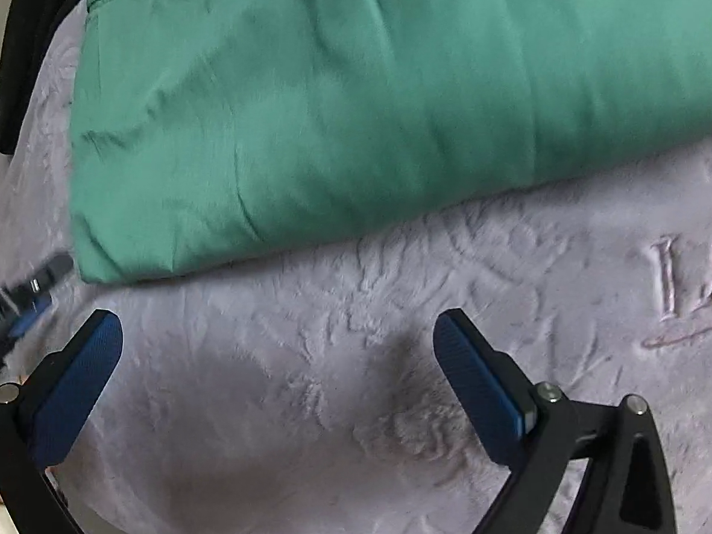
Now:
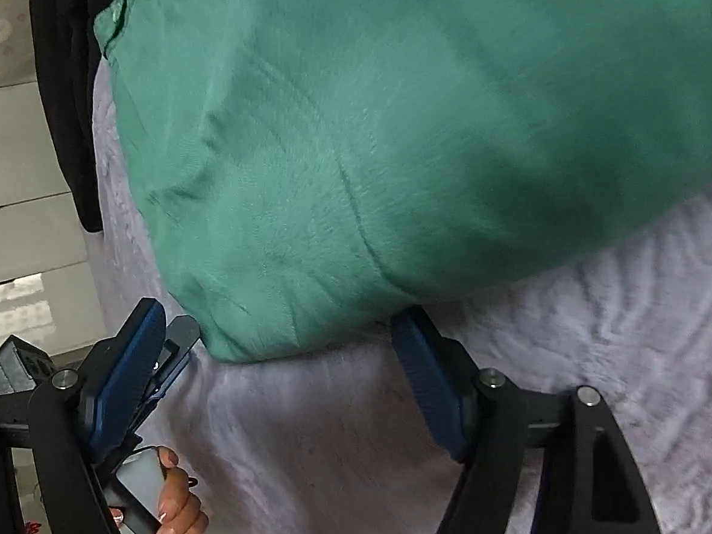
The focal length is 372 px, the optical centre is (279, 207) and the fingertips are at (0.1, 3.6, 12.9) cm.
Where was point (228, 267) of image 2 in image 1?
[131, 203]
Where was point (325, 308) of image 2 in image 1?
[202, 240]
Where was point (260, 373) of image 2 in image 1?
[128, 296]
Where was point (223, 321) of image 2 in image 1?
[111, 246]
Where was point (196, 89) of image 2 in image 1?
[154, 68]
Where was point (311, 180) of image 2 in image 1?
[214, 154]
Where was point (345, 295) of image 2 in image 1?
[219, 231]
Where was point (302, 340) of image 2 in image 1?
[176, 265]
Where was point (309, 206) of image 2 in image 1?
[207, 171]
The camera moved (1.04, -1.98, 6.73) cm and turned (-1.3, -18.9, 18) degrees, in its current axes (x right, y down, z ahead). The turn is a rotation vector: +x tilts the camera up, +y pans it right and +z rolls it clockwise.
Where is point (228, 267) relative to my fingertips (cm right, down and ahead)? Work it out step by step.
In image 1: (131, 203)
Lens distortion: small
Corrected for the turn = (131, 203) rotated by (1.3, 18.9, -18) degrees = (263, 220)
Disparity in y = 220 - 267 = -47 px
Pixels from centre = 220 - 207 = 13 px
Depth = (focal length * move down - pixels from centre * move ahead) / disparity = (372 * (-1.98) - 13 * 6.73) / (-47) = (-736.56 - 87.49) / (-47) = -824.05 / (-47) = 17.5 cm
Right of the camera = (x - centre x) * depth / focal length = (228 - 279) * 17.5 / 372 = -2.4 cm
Down from the camera = (y - centre y) * depth / focal length = (267 - 207) * 17.5 / 372 = 2.8 cm
Offset = (right, down, depth) - fingertips = (-2.4, 2.8, 17.5) - (0.1, 3.6, 12.9) = (-2.5, -0.8, 4.6) cm
Would the fingertips close on that exact spot? no
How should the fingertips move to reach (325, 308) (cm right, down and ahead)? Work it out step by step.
In image 1: (202, 240)
Lens distortion: small
Corrected for the turn = (202, 240) rotated by (1.3, 18.9, -18) degrees = (337, 234)
Disparity in y = 234 - 308 = -74 px
Pixels from centre = 234 - 207 = 27 px
Depth = (focal length * move down - pixels from centre * move ahead) / disparity = (372 * (-1.98) - 27 * 6.73) / (-74) = (-736.56 - 181.71) / (-74) = -918.27 / (-74) = 12.4 cm
Right of the camera = (x - centre x) * depth / focal length = (325 - 279) * 12.4 / 372 = 1.5 cm
Down from the camera = (y - centre y) * depth / focal length = (308 - 207) * 12.4 / 372 = 3.4 cm
Offset = (right, down, depth) - fingertips = (1.5, 3.4, 12.4) - (0.1, 3.6, 12.9) = (1.4, -0.2, -0.5) cm
Would the fingertips close on that exact spot? yes
